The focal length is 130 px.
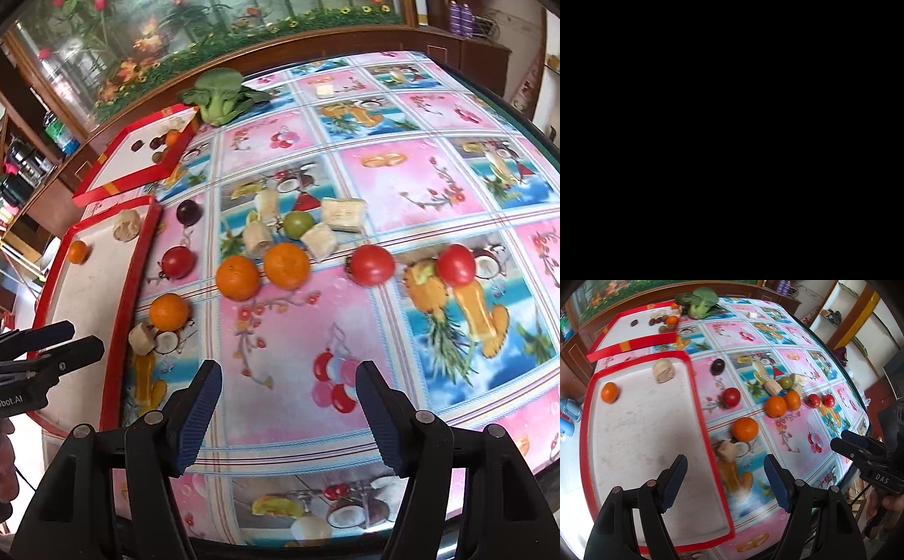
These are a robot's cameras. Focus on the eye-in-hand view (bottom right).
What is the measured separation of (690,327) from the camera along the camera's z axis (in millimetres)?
280

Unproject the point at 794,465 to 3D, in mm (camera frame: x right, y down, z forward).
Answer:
(114, 74, 191)

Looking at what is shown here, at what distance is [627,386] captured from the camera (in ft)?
0.605

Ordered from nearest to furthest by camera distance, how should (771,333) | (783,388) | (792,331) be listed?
(783,388) → (771,333) → (792,331)

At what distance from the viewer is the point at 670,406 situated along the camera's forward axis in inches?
7.45

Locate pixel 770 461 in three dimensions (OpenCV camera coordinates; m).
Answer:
(0.036, 0.032, 0.099)

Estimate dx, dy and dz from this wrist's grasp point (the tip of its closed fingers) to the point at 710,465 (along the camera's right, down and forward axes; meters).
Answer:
(-0.020, 0.024, 0.040)

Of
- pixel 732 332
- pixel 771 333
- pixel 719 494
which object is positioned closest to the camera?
pixel 719 494

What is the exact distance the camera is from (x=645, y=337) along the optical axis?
20.4cm

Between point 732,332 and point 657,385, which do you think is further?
point 732,332

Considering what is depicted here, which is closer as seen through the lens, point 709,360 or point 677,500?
point 677,500

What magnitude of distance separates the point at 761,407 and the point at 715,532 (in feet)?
0.684

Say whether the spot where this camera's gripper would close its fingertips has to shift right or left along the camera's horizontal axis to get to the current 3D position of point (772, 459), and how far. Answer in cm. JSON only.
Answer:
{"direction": "right", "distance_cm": 3.8}

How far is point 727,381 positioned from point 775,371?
11.7 cm

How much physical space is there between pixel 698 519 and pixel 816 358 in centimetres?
52.2

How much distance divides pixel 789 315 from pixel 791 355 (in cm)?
39.5

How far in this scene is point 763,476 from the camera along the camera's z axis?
0.178 meters

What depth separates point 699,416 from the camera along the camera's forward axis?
0.173 meters

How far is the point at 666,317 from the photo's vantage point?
0.849ft

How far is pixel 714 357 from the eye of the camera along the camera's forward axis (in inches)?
9.62

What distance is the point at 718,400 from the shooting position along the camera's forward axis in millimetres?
213

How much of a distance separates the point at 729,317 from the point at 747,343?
0.147 meters

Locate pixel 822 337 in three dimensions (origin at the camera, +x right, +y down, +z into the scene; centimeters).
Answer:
(107.8, -93.1, 94.7)

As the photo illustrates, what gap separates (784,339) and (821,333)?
1.294 metres

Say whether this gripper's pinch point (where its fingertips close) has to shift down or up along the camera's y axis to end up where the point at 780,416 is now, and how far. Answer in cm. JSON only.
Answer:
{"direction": "up", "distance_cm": 4.3}

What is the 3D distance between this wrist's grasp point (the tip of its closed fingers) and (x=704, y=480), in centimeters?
6.0

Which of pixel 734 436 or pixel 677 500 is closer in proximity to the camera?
pixel 677 500
